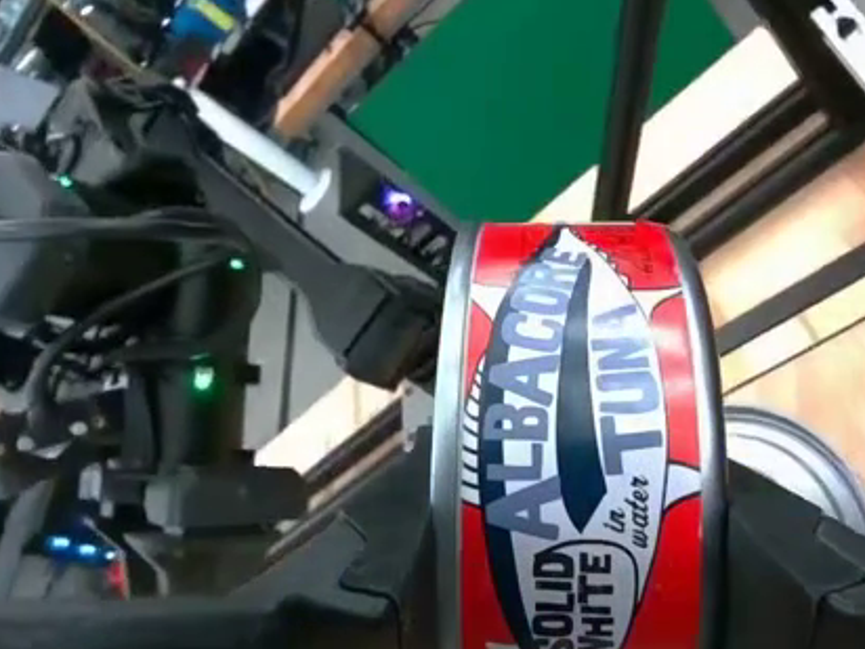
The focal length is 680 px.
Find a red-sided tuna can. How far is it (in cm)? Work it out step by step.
Position in the image: (576, 400)
Opposite edges: (435, 470), (721, 470)
Size in pixels = 721 - 435 = 286 px
Actual size ≈ 3.3 cm
Distance = focal length * actual size / size in pixels = 680 * 3.3 / 286 = 7.8 cm
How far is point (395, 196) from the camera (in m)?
2.160
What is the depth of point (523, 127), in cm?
172.0
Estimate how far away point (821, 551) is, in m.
0.065
